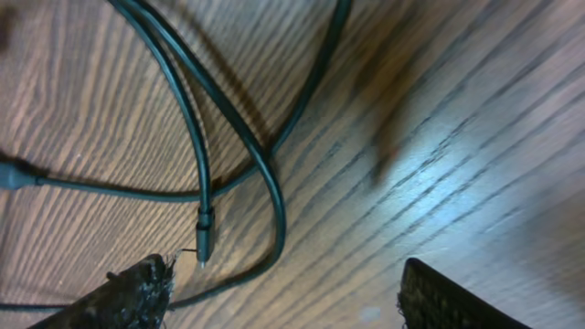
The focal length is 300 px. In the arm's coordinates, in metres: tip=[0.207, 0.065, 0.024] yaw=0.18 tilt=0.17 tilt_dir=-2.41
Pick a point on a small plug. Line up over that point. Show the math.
Small plug: pixel (206, 223)
Going straight down, the gripper lands at: (302, 203)
Error right in the image ≈ -0.041 m
Error up in the image ≈ -0.009 m
Image right, in the arm's axes = (cos(yaw), sin(yaw)) = (cos(0.18), sin(0.18)) = (0.984, 0.179)
Image up, in the arm's axes = (-sin(yaw), cos(yaw)) = (-0.179, 0.984)
Move = error right × image right + error up × image up = -0.041 × (0.984, 0.179) + (-0.009) × (-0.179, 0.984) = (-0.039, -0.016) m
New position = tip + move = (0.207, 0.065) + (-0.039, -0.016) = (0.168, 0.049) m
Distance to move = √((-0.039)² + (-0.016)²) = 0.042 m
Lined up before moving (within 0.02 m)? 0.042 ≥ 0.02, so no
